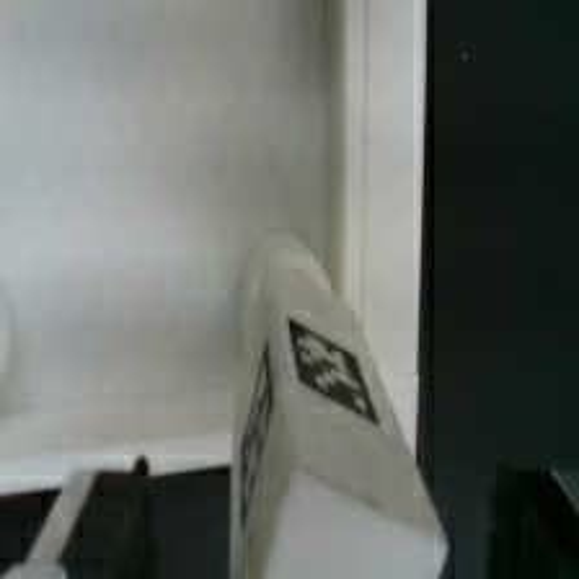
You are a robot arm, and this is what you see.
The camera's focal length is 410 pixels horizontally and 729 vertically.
(1) Estimate depth: the surface at (443, 208). [metres] Reply in plain English.
Solution: The surface at (443, 208) sits about 0.173 meters away.
(2) How far from the camera would you say the surface at (37, 386) is, in metres? Reply in plain English.
Solution: The camera is 0.152 meters from the surface at (37, 386).
(3) Work out how far the surface at (68, 290) is from the surface at (370, 332). [metres] Reply in plain English.
Solution: About 0.110 meters, straight-line.
(4) So how far away from us is the surface at (133, 262) in this picture, in metres? Reply in plain English.
Solution: Maybe 0.153 meters.
(5) Is the surface at (68, 290) out past 0.077 meters from the camera? Answer yes or no.
Solution: yes
(6) Distance of the surface at (443, 208) relative to the surface at (363, 65), in metres? Reply in plain English.
Solution: approx 0.061 meters
